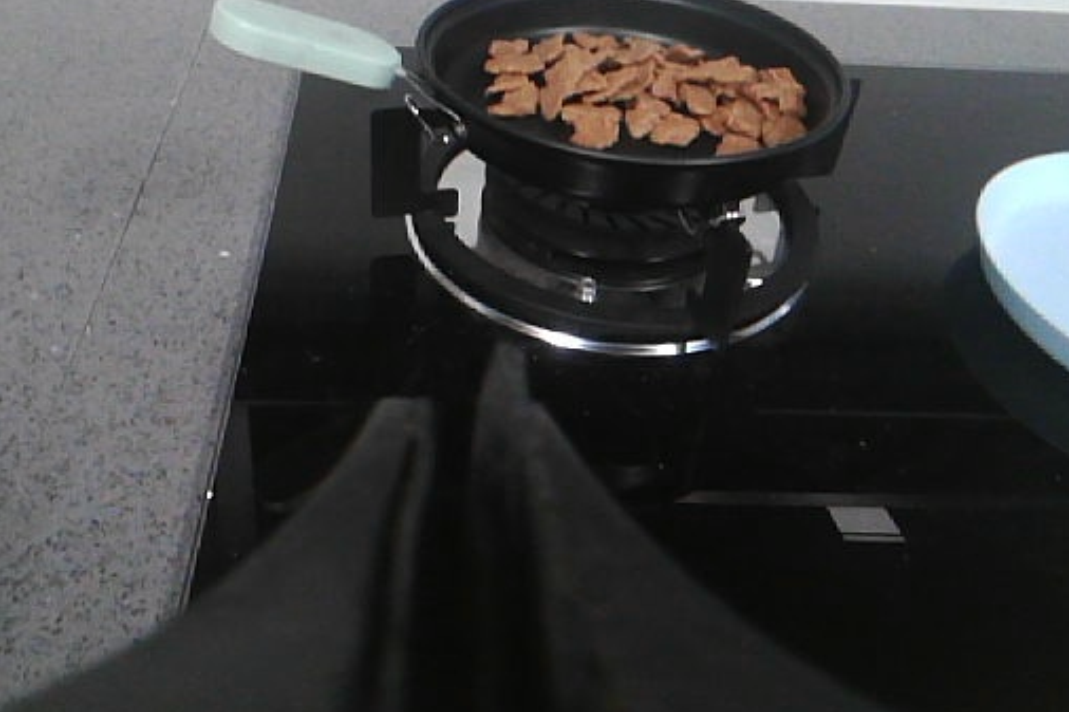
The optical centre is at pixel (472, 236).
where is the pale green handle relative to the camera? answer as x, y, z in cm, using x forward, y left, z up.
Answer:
34.2, 6.8, 6.8
